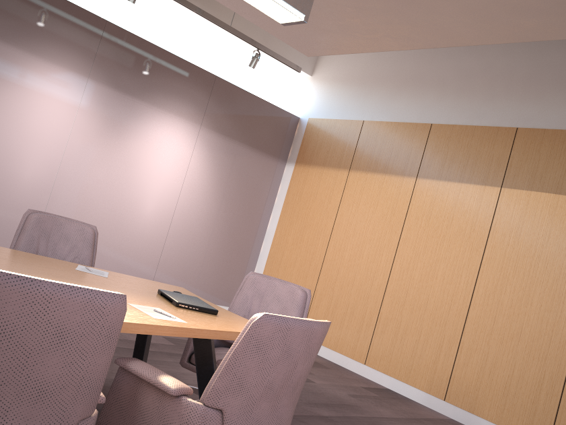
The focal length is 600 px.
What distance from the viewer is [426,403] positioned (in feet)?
20.2

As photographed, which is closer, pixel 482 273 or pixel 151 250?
pixel 482 273

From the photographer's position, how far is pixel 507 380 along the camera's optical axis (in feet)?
18.4

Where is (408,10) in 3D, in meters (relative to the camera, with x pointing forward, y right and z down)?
(4.36, 0.93, -1.49)

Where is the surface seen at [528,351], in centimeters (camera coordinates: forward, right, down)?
(552, 229, 129)

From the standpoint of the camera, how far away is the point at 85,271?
3.20 meters

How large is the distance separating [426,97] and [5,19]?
4685mm

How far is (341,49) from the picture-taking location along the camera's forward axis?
18.3ft

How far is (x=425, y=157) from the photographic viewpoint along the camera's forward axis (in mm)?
6927

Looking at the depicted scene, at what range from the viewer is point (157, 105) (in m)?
7.28

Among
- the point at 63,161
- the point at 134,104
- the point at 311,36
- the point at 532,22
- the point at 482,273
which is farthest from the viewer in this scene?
the point at 134,104

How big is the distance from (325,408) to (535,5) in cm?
338

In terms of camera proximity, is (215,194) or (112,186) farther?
(215,194)

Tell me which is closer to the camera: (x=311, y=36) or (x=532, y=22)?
(x=532, y=22)

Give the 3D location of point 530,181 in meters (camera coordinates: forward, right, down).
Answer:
(5.91, 2.48, -0.31)

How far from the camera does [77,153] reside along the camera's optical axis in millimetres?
6753

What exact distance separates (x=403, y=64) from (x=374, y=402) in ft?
13.8

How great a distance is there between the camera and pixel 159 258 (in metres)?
7.62

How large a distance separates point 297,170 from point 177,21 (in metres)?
2.56

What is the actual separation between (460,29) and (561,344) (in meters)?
2.95

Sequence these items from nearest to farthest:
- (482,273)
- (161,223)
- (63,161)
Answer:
(482,273) → (63,161) → (161,223)

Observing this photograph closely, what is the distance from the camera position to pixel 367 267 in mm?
7153

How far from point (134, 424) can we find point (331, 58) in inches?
284
